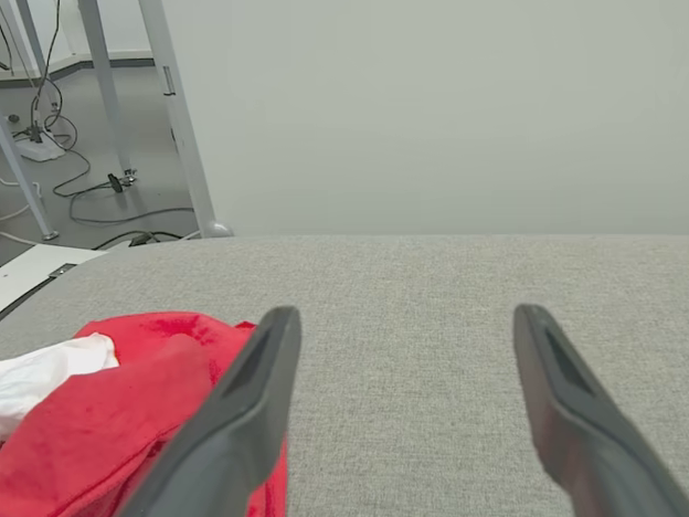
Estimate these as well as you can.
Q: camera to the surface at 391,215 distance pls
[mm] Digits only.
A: 715
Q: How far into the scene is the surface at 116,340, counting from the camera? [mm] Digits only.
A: 318
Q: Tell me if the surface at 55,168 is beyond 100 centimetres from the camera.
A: yes
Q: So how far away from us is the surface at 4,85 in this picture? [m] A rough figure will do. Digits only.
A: 2.51
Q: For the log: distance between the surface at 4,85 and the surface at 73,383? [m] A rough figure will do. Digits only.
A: 2.84
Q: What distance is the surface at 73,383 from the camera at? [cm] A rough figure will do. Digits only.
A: 19
